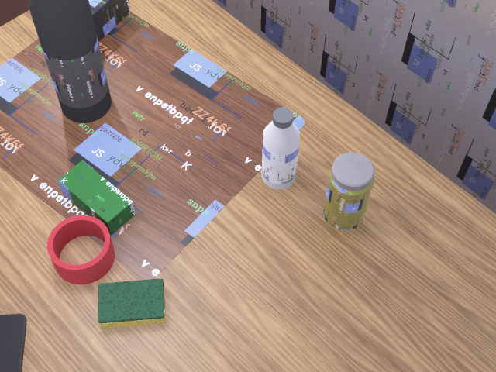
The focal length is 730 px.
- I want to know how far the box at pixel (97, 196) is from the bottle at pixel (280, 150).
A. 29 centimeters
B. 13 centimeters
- A
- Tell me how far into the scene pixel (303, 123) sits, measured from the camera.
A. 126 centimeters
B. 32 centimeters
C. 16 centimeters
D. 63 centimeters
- A
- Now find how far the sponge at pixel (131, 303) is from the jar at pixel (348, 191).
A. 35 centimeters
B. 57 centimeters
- A
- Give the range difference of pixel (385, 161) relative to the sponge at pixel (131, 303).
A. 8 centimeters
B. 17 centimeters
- B
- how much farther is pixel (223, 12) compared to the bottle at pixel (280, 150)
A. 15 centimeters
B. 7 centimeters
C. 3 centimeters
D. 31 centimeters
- D
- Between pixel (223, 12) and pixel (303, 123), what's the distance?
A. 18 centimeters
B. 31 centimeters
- B
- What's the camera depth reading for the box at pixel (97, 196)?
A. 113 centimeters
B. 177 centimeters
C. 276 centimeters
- A
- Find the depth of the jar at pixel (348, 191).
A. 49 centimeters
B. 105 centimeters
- B
